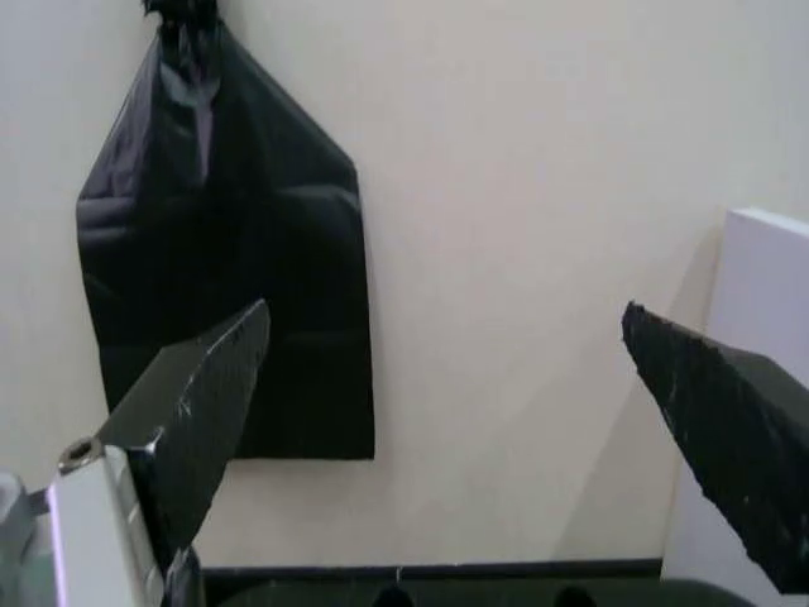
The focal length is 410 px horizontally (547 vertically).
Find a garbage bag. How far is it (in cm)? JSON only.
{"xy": [218, 205], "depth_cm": 41.5}
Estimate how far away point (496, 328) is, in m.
0.47
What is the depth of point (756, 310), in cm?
38.1
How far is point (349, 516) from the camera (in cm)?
54.2
